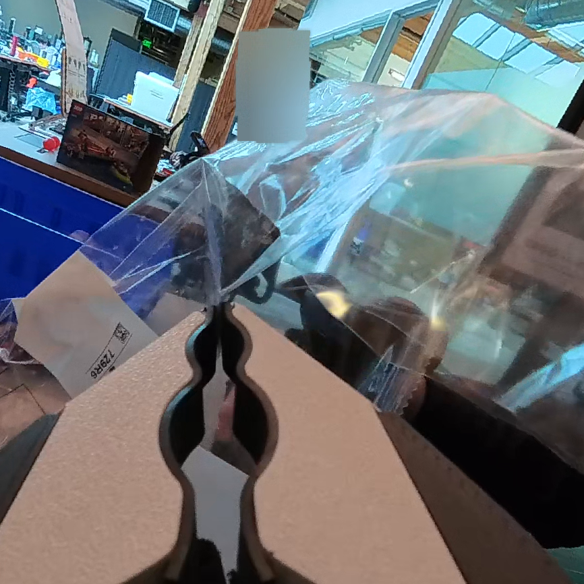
whats closer to the camera the surface at (398, 568) or the surface at (278, 402)

The surface at (398, 568), I think.

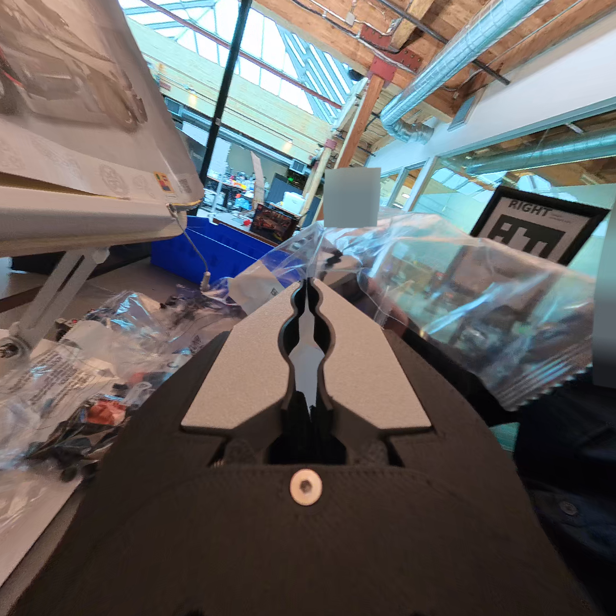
whats closer to the camera the surface at (387, 380) or the blue plastic bin at (217, 246)

The surface at (387, 380), I think.

